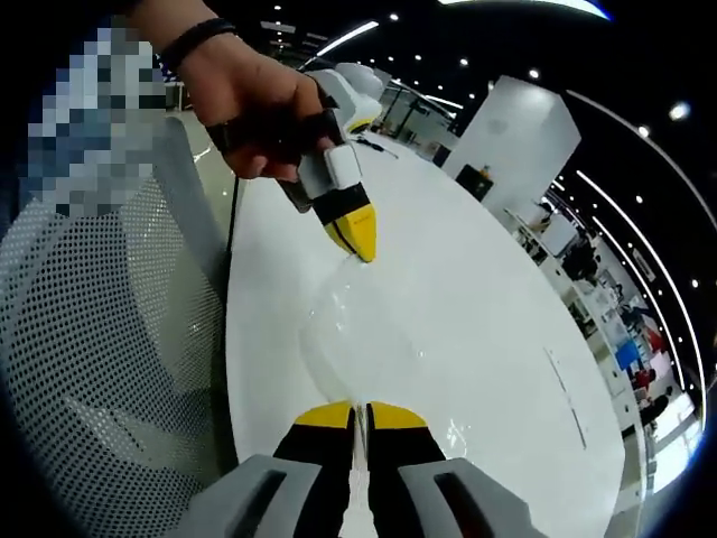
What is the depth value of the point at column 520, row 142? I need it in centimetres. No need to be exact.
181 centimetres.
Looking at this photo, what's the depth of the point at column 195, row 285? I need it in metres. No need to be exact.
0.18 metres.
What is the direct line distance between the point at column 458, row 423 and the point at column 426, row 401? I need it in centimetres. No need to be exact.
5 centimetres.
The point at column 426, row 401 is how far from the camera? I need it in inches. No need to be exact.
8 inches.
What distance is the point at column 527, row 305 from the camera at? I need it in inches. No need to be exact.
20 inches.
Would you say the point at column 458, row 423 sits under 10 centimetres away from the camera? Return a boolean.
False
